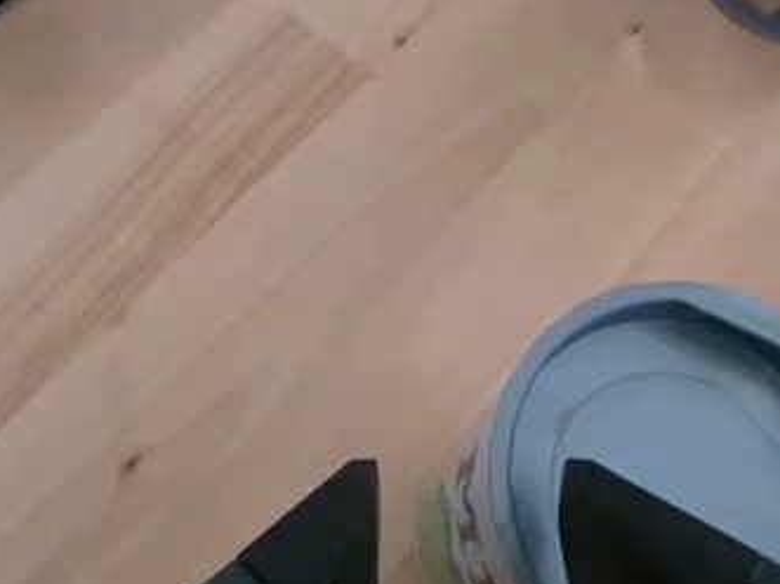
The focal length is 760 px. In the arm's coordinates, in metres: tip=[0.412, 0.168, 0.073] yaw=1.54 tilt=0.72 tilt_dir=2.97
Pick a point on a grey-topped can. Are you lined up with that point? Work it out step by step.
Grey-topped can: pixel (672, 385)
Spot straight below the gripper: (404, 573)
Offset right in the image ≈ 0.034 m
Offset up in the image ≈ 0.023 m
Image right, in the arm's axes = (cos(yaw), sin(yaw)) = (cos(1.54), sin(1.54)) = (0.031, 1.000)
Image up, in the arm's axes = (-sin(yaw), cos(yaw)) = (-1.000, 0.031)
Move = offset right · image right + offset up · image up = 0.034 · (0.031, 1.000) + 0.023 · (-1.000, 0.031) = (-0.022, 0.035) m
Goal = tip + move = (0.412, 0.168) + (-0.022, 0.035) = (0.390, 0.203) m
Length of the move = √((-0.022)² + 0.035²) = 0.041 m
Lined up (within 0.02 m)? 0.041 ≥ 0.02, so no
